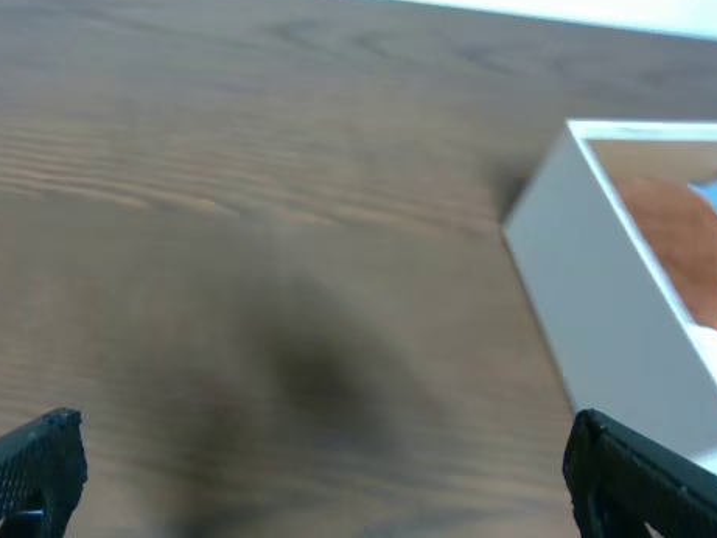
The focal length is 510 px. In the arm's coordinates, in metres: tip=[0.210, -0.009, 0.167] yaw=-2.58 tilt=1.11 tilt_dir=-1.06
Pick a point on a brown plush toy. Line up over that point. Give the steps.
Brown plush toy: pixel (682, 227)
Where the gripper would land: below the picture
Error right in the picture ≈ 0.218 m
Error up in the picture ≈ 0.156 m
Picture right, in the arm's axes = (cos(yaw), sin(yaw)) = (cos(-2.58), sin(-2.58)) = (-0.846, -0.533)
Picture up, in the arm's axes = (-sin(yaw), cos(yaw)) = (0.533, -0.846)
Move = error right * picture right + error up * picture up = 0.218 * (-0.846, -0.533) + 0.156 * (0.533, -0.846) = (-0.101, -0.248) m
Goal = tip + move = (0.210, -0.009) + (-0.101, -0.248) = (0.109, -0.257) m
Distance to move = sqrt((-0.101)^2 + (-0.248)^2) = 0.268 m
Already lined up (within 0.02 m)? 0.268 >= 0.02, so no
